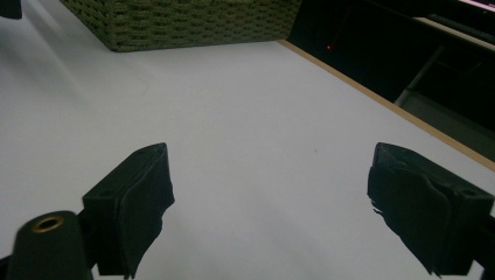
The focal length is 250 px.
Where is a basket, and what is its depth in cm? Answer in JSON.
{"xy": [134, 25], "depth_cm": 31.1}
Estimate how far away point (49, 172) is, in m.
0.170
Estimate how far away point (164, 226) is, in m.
0.164
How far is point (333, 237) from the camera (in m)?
0.195
